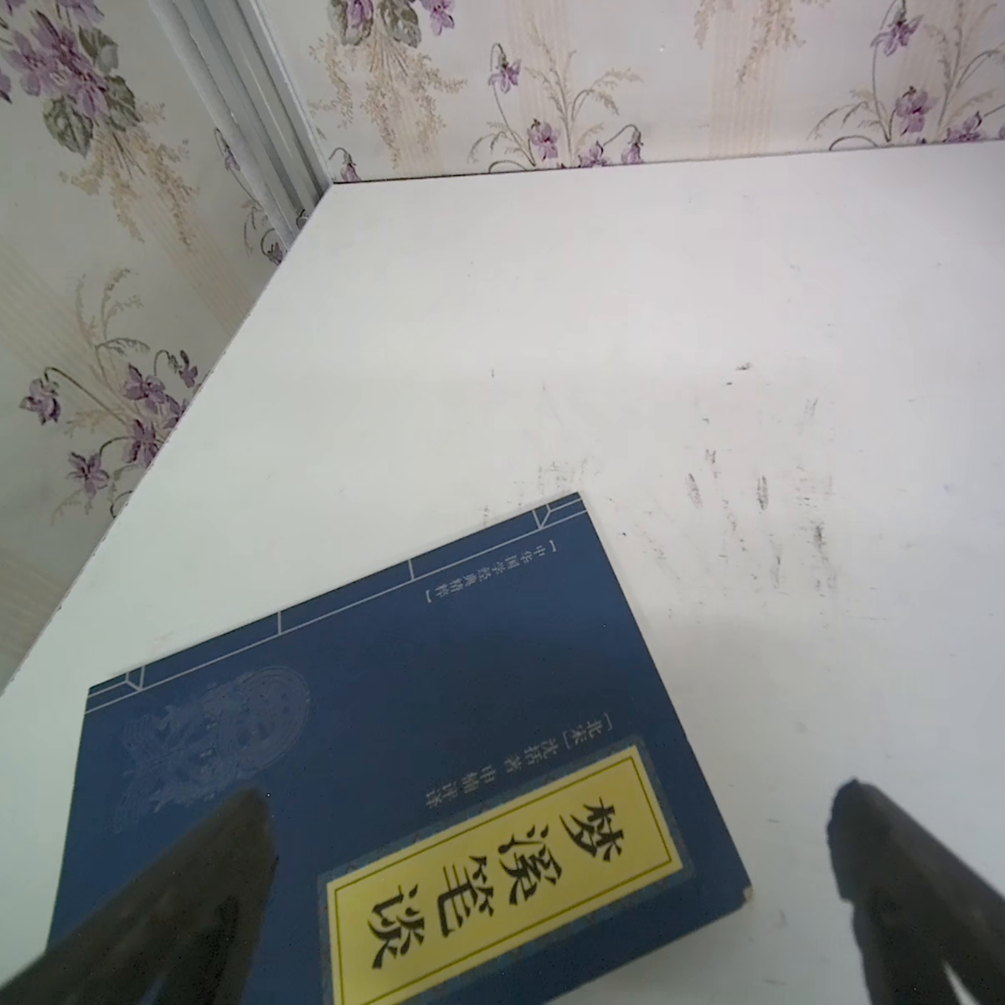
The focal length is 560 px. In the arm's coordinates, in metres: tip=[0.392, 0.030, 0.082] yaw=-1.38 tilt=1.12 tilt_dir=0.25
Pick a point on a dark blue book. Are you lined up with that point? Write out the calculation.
Dark blue book: at (443, 713)
Going straight down, the gripper lands at: (600, 862)
Gap right in the picture ≈ -0.048 m
Gap up in the picture ≈ 0.039 m
Picture right, in the arm's axes = (cos(yaw), sin(yaw)) = (cos(-1.38), sin(-1.38)) = (0.190, -0.982)
Picture up, in the arm's axes = (-sin(yaw), cos(yaw)) = (0.982, 0.190)
Move = gap right × picture right + gap up × picture up = -0.048 × (0.190, -0.982) + 0.039 × (0.982, 0.190) = (0.029, 0.055) m
Target = tip + move = (0.392, 0.030) + (0.029, 0.055) = (0.421, 0.085) m
Length of the move = √(0.029² + 0.055²) = 0.062 m
Lined up (within 0.02 m)? 0.062 ≥ 0.02, so no
